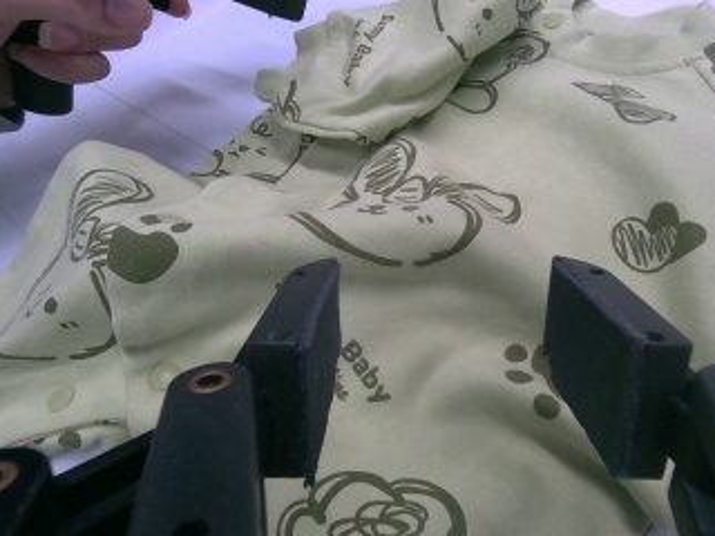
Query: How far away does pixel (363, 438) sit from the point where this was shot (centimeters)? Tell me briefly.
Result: Pixel (363, 438) is at a depth of 15.0 cm.
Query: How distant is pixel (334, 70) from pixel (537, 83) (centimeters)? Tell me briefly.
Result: A string stretched from pixel (537, 83) to pixel (334, 70) would measure 10.6 cm.
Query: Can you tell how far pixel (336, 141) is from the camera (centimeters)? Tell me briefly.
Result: From the lens, pixel (336, 141) is about 23.2 cm away.
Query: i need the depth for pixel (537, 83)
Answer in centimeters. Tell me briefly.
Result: Pixel (537, 83) has a depth from the camera of 22.0 cm.
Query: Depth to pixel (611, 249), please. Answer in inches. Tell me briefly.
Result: Pixel (611, 249) appears at a camera distance of 6.6 in.
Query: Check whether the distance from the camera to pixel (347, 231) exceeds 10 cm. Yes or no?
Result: Yes
